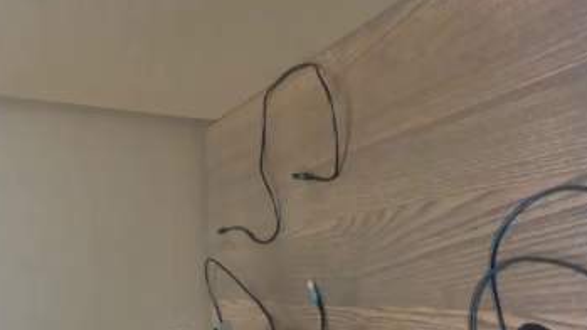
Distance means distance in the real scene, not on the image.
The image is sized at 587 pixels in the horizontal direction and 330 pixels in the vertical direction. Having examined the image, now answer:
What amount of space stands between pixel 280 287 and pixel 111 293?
1.215 feet

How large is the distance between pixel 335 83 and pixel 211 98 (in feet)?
1.049

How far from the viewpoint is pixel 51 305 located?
99.9cm

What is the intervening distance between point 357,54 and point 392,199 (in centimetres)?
21.6

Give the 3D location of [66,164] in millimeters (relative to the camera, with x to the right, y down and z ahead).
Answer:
(-457, -2, 1062)

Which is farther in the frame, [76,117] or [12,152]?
[76,117]

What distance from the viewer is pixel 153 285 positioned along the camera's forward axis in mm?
1109

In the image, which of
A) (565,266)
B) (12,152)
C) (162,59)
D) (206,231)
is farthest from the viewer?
(206,231)

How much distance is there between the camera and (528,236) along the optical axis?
1.766 ft

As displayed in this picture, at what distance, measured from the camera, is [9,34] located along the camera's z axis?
736 mm

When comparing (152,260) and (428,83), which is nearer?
(428,83)

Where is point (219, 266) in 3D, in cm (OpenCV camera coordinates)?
(-15.5, 21.0, 113.0)

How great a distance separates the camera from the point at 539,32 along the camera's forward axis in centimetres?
54.0

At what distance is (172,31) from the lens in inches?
29.58

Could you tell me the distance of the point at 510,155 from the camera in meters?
0.560

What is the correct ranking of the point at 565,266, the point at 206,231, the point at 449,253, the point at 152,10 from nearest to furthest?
the point at 565,266 → the point at 449,253 → the point at 152,10 → the point at 206,231

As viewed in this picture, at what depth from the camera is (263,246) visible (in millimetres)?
978

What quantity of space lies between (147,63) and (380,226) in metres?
0.450

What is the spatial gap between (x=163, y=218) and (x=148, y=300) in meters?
0.172

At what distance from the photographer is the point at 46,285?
1.002m

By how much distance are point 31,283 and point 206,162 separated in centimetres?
43.9

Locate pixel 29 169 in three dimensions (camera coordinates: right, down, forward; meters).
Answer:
(-0.515, 0.008, 1.022)

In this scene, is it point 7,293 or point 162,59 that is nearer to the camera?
point 162,59
